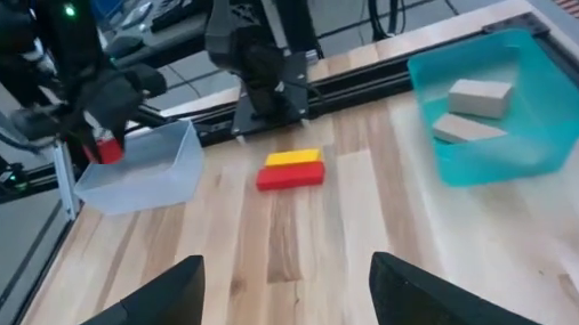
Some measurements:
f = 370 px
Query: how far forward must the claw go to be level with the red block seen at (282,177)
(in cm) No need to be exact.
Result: Approx. 38 cm.
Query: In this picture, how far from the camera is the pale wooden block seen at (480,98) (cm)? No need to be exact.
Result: Approx. 44 cm.
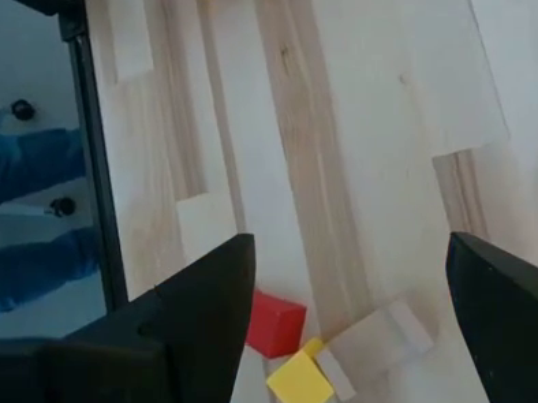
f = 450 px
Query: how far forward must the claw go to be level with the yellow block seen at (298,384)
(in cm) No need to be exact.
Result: Approx. 10 cm.
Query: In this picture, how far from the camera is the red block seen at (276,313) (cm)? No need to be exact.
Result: Approx. 27 cm.
